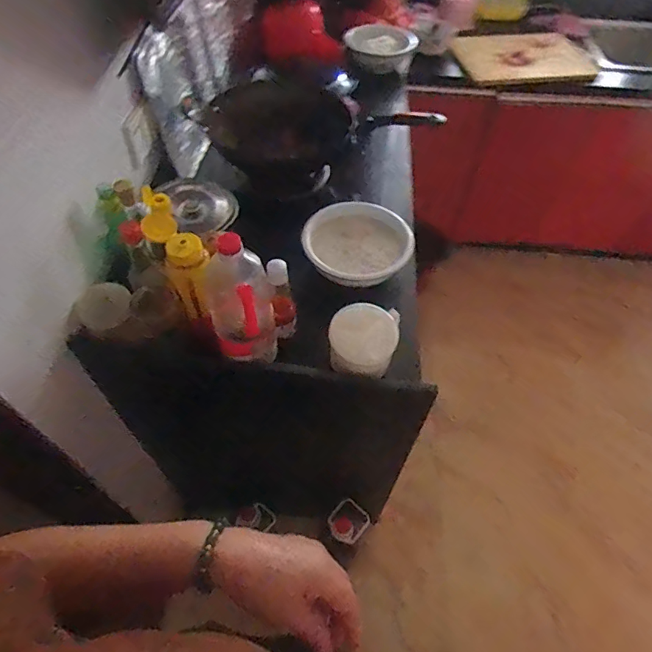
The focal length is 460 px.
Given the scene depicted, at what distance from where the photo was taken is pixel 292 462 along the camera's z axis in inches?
46.51

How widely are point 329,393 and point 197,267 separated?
539mm

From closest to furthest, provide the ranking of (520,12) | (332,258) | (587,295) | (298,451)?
(332,258), (298,451), (520,12), (587,295)

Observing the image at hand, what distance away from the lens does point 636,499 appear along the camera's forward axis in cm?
162.9

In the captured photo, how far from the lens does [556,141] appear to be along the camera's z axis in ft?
5.938

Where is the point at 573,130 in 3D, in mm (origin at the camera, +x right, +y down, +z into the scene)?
(954, -752, 1786)

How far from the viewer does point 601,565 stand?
59.46 inches

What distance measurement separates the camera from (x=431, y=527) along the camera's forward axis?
1.484 metres

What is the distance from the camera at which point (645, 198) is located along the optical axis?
191.0 cm

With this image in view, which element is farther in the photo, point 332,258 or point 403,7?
point 403,7

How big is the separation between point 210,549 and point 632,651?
1.486 meters

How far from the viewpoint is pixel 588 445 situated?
5.887 ft

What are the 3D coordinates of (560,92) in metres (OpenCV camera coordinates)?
(0.840, -0.833, 1.658)

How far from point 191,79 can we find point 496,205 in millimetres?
1356

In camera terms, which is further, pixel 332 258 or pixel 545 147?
pixel 545 147

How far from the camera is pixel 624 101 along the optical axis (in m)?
1.708

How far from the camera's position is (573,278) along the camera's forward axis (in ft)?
6.503

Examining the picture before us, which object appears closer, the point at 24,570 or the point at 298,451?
the point at 24,570

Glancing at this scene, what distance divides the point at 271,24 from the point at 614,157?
1.403m

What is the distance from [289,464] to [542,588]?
0.849m

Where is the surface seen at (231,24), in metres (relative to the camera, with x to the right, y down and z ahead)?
(-0.268, -0.859, 1.322)

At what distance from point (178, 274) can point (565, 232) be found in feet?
6.167

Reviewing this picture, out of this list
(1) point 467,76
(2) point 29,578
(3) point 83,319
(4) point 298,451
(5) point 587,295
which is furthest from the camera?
(5) point 587,295
